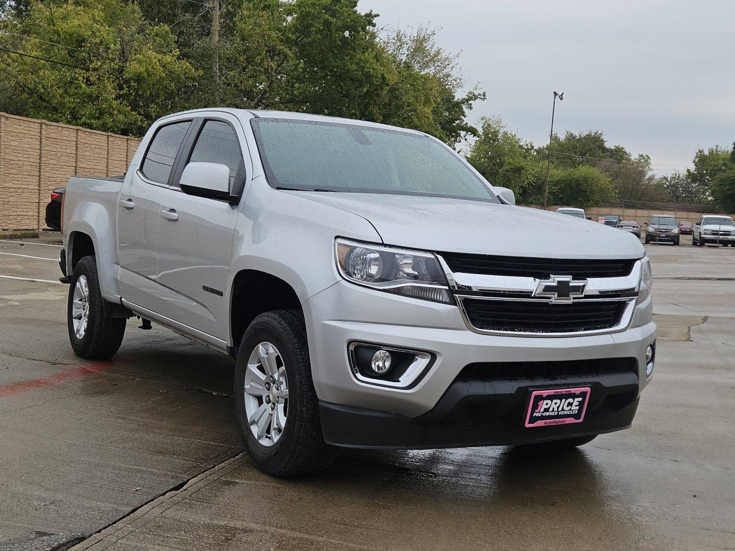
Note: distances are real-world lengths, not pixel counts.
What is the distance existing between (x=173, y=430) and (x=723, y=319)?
8.48 metres

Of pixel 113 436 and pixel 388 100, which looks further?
pixel 388 100

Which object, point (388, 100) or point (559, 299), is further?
point (388, 100)

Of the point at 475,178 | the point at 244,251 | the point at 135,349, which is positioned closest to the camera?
the point at 244,251

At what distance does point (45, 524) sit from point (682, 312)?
10001 millimetres

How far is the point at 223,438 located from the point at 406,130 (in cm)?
243

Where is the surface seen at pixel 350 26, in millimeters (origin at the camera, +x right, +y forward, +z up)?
(-713, 34938, 10598)

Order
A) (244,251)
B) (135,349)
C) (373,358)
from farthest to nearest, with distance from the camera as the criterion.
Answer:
(135,349)
(244,251)
(373,358)

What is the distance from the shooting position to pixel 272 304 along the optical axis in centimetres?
437

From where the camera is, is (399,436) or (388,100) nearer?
(399,436)

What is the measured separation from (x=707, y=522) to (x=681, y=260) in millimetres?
24031

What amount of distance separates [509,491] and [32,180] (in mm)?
20379

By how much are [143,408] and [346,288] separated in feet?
7.59

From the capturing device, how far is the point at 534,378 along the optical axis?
3.59m

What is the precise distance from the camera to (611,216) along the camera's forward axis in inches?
2152

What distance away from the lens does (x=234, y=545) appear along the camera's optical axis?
3.20 metres

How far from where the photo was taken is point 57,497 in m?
3.58

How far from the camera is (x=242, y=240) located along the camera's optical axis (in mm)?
4250

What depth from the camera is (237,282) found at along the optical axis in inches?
170

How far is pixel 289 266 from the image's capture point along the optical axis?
3791mm

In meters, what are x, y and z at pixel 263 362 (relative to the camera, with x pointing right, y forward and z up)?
(-0.51, 4.03, -0.42)

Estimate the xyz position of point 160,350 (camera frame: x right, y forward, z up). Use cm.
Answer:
(-181, 720, -66)

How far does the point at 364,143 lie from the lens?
5125mm
